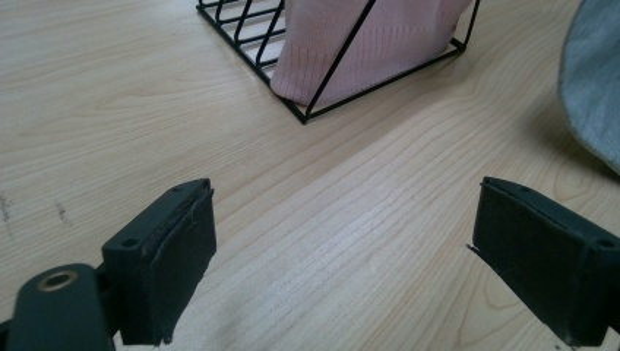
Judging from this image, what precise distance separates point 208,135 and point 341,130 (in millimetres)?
87

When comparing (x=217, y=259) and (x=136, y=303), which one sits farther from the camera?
(x=217, y=259)

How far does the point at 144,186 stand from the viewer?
171 millimetres

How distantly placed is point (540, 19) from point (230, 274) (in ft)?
1.41

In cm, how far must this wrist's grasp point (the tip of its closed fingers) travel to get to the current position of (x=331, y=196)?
7.1

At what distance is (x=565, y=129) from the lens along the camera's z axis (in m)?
0.25

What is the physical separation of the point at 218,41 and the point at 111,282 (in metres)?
0.23

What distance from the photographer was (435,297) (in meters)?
0.16

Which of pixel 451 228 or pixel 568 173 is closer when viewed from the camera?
pixel 451 228

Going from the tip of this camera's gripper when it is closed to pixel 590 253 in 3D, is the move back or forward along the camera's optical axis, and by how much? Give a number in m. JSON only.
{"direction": "back", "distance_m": 0.053}

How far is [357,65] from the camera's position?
215mm

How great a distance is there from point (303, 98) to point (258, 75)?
0.05 m

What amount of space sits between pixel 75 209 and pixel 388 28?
0.694 feet

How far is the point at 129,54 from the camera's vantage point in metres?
0.23

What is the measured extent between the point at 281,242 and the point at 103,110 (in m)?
0.14

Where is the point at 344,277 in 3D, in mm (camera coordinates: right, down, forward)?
(18, 51, 157)

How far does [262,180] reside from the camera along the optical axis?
183 mm

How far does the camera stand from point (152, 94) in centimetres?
21.1

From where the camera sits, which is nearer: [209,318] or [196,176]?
[209,318]

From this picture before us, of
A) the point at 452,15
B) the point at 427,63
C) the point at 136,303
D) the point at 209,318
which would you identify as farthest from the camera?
the point at 427,63

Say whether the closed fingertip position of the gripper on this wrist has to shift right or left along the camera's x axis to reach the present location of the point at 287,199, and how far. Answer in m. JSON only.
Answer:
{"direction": "left", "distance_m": 0.023}

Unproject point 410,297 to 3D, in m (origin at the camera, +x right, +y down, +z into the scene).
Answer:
(0.050, 0.061, 0.156)

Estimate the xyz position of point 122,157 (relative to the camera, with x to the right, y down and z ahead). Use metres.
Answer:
(-0.107, -0.010, 0.180)

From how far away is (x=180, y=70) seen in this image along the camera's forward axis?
0.23 m

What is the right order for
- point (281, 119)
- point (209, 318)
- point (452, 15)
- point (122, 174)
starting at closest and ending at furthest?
point (209, 318)
point (122, 174)
point (281, 119)
point (452, 15)

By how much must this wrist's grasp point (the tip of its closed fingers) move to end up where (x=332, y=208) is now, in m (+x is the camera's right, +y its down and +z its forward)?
(0.003, 0.012, 0.067)

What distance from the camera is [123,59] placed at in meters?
0.23
